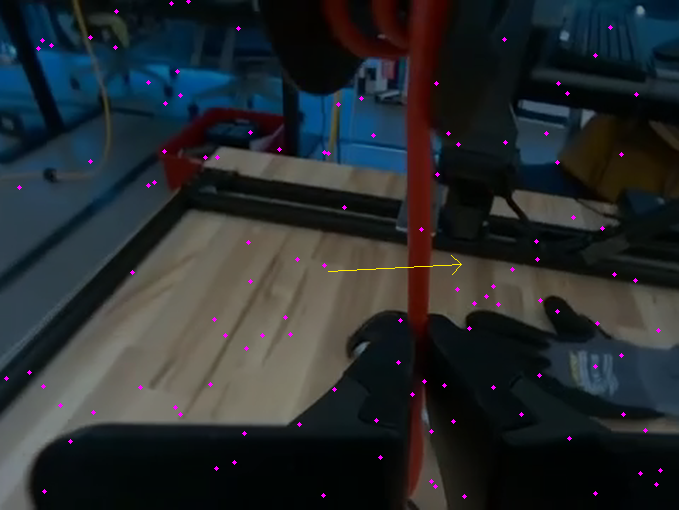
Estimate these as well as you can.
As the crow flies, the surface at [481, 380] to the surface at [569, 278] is 53 cm.
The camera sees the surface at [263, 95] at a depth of 283 cm.
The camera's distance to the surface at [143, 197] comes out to 216 cm.
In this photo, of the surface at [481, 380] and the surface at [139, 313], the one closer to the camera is the surface at [481, 380].
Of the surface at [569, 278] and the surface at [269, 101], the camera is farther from the surface at [269, 101].
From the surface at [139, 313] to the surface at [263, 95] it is 258 cm.
